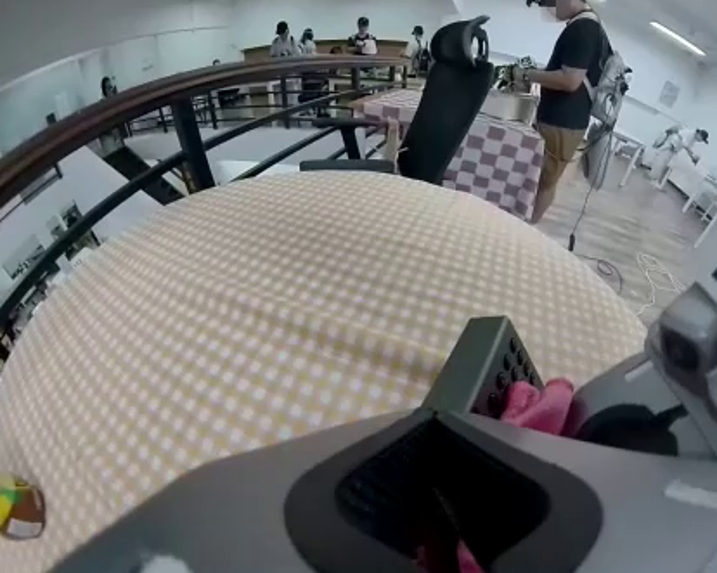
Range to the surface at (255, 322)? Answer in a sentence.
Its depth is about 30.7 centimetres.
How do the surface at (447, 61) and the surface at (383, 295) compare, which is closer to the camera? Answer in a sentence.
It looks like the surface at (383, 295) is nearer.
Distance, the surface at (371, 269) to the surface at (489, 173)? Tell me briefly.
Roughly 130.7 centimetres in a straight line.
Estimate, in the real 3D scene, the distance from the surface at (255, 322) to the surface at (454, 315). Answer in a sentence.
That's roughly 23.1 centimetres.
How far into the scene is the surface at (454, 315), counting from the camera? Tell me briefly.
Looks like 29.0 centimetres.
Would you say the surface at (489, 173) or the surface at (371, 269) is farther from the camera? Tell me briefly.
The surface at (489, 173), by depth.
